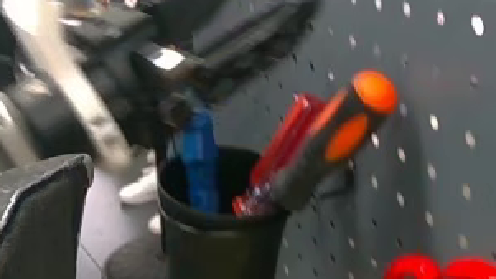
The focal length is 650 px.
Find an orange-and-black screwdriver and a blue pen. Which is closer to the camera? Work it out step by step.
Orange-and-black screwdriver: at (363, 104), depth ≈ 30.9 cm
Blue pen: at (198, 137), depth ≈ 35.7 cm
Comparison: 30.9 < 35.7
Closer to the camera: orange-and-black screwdriver
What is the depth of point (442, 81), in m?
0.288
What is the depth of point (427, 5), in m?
0.288
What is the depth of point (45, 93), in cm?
27.8
